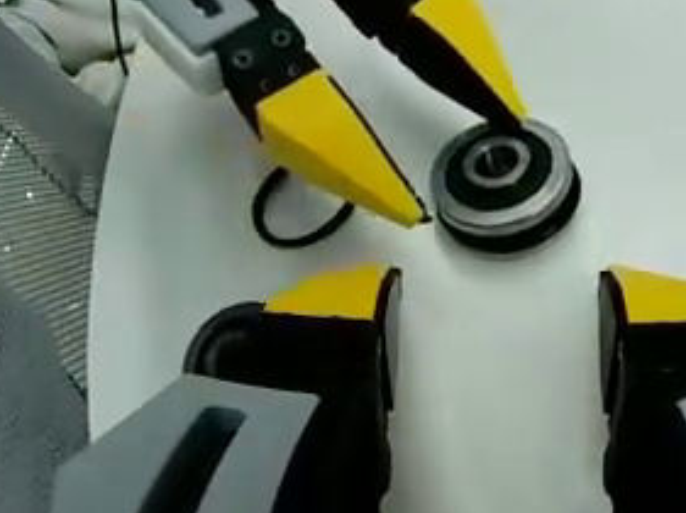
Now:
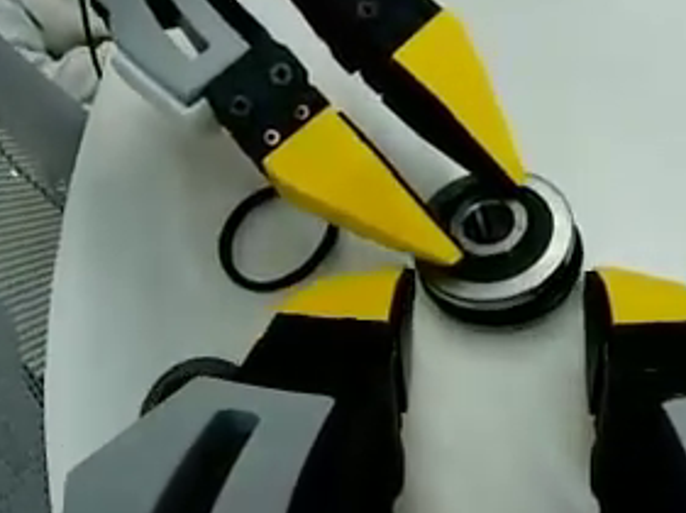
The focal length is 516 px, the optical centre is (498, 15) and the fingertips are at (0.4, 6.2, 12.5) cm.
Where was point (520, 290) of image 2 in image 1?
[524, 215]
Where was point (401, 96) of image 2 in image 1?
[412, 56]
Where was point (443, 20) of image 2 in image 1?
out of view
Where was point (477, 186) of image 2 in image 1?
[481, 133]
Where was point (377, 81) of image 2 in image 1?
[393, 42]
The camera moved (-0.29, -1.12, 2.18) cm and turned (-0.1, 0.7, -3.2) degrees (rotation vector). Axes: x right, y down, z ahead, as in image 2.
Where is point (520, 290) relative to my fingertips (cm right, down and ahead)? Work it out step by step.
Same point in image 1: (524, 215)
Lens distortion: too large to triangulate
Estimated depth ≈ 10.6 cm
Right of the camera ≈ 0.5 cm
Down from the camera ≈ 6.3 cm
Offset = (right, down, depth) - fingertips = (0.5, 6.3, 10.6) - (0.4, 6.2, 12.5) = (0.1, 0.1, -1.9) cm
Between the fingers? yes
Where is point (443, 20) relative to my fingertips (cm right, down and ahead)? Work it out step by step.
Same point in image 1: out of view, so can't triangulate
Estimated depth ≈ 13.1 cm
Right of the camera = (x - centre x) · depth / focal length = (443 - 498) · 13.1 / 516 = -1.4 cm
Down from the camera = (y - centre y) · depth / focal length = (20 - 15) · 13.1 / 516 = 0.1 cm
Offset = (right, down, depth) - fingertips = (-1.4, 0.1, 13.1) - (0.4, 6.2, 12.5) = (-1.8, -6.1, 0.6) cm
Between the fingers? no
